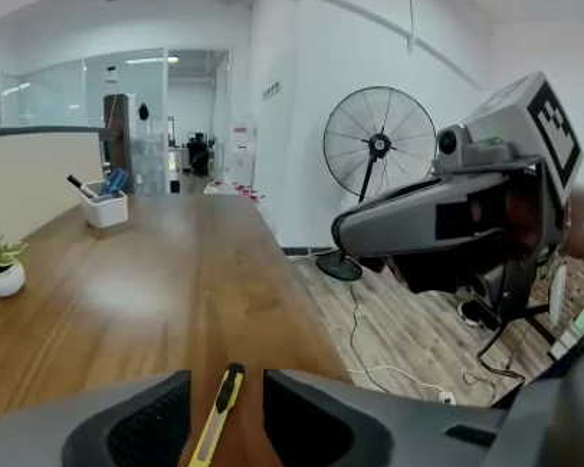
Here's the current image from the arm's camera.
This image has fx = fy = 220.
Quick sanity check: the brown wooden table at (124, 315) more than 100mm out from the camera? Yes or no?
yes
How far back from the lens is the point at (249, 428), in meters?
0.123m
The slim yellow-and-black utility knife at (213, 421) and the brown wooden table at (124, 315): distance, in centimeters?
16.0cm
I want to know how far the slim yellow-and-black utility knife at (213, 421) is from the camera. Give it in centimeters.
11.6cm
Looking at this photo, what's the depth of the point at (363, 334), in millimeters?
1273mm
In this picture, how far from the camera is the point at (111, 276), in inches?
9.3in
